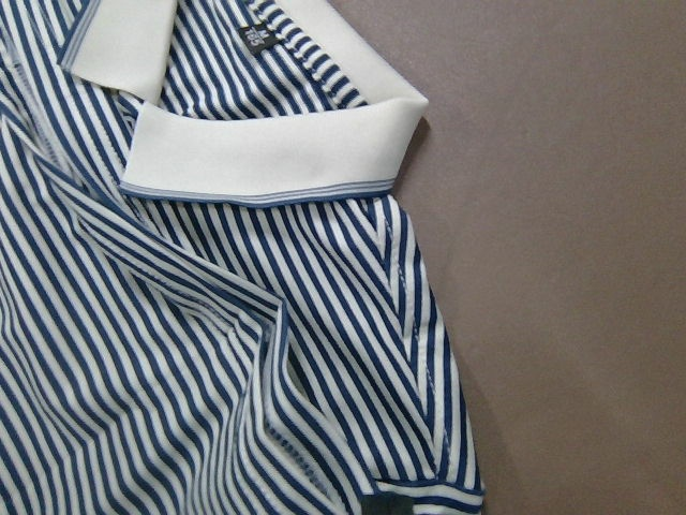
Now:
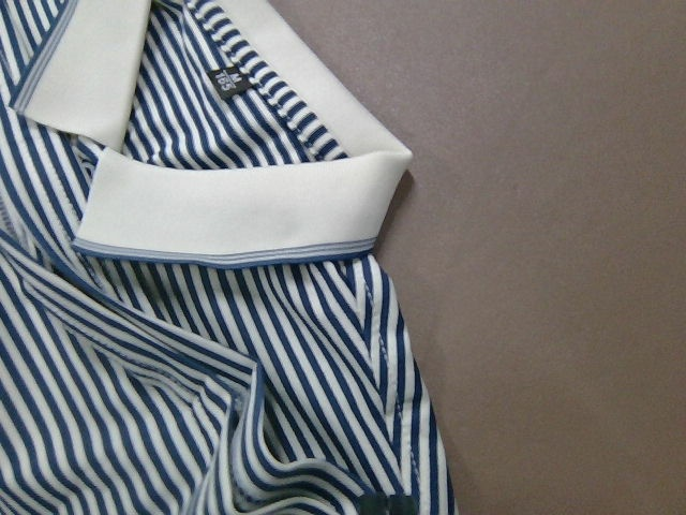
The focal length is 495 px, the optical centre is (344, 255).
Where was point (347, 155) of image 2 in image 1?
[368, 102]
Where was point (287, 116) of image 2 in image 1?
[312, 68]
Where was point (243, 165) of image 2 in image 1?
[271, 115]
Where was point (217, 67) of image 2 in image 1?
[245, 24]
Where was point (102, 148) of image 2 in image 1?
[141, 102]
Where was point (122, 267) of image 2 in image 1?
[162, 207]
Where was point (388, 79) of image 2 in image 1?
[405, 33]
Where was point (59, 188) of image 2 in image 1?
[105, 138]
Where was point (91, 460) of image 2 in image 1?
[141, 382]
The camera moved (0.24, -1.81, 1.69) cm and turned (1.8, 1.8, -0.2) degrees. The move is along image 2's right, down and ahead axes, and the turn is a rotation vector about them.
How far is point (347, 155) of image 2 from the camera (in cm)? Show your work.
Same point in image 1: (368, 102)
Lens distortion: small
Without the rotation = (368, 102) rotated by (-1.8, -1.8, 0.2) degrees = (353, 119)
Parallax in y = 119 − 155 = -36 px
Pixels from centre = 119 − 255 = -136 px
Depth = (focal length × move down − pixels from centre × move ahead) ÷ parallax = (495 × (-1.81) − (-136) × 1.69) ÷ (-36) = (-895.95 − (-229.84)) ÷ (-36) = -666.11 ÷ (-36) = 18.5 cm
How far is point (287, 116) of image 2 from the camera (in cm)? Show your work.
Same point in image 1: (312, 68)
Lens distortion: small
Without the rotation = (312, 68) rotated by (-1.8, -1.8, 0.2) degrees = (297, 85)
Parallax in y = 85 − 116 = -31 px
Pixels from centre = 85 − 255 = -170 px
Depth = (focal length × move down − pixels from centre × move ahead) ÷ parallax = (495 × (-1.81) − (-170) × 1.69) ÷ (-31) = (-895.95 − (-287.3)) ÷ (-31) = -608.65 ÷ (-31) = 19.6 cm
